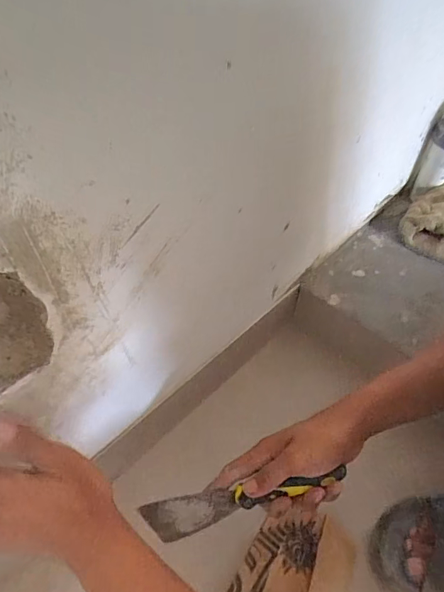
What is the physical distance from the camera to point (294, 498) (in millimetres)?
416

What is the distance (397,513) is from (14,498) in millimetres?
439

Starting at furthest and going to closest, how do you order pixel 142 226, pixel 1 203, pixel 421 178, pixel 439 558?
pixel 421 178, pixel 439 558, pixel 142 226, pixel 1 203

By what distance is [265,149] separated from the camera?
1.335 feet

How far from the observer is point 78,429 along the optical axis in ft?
1.371

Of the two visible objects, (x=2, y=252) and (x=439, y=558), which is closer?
(x=2, y=252)

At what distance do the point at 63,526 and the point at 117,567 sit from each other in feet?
0.155

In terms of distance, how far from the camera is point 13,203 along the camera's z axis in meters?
0.231

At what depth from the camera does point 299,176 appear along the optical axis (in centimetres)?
46.7

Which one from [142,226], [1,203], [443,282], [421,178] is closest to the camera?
[1,203]

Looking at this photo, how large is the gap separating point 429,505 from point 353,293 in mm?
289

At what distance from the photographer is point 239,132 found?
37.0cm

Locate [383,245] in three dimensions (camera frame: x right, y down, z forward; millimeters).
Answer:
(265, -83, 709)

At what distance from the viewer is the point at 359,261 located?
0.682 meters

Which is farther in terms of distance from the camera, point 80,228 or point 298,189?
point 298,189

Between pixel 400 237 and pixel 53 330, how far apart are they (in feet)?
1.948

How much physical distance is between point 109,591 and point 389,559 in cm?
34.3

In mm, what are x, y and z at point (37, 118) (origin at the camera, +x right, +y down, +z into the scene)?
(-92, -89, 216)

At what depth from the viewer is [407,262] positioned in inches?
26.98

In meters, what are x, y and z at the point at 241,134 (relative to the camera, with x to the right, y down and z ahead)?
(0.017, -0.140, 0.373)

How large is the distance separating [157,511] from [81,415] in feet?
0.392

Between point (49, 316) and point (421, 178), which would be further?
point (421, 178)

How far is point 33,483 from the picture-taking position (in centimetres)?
30.3
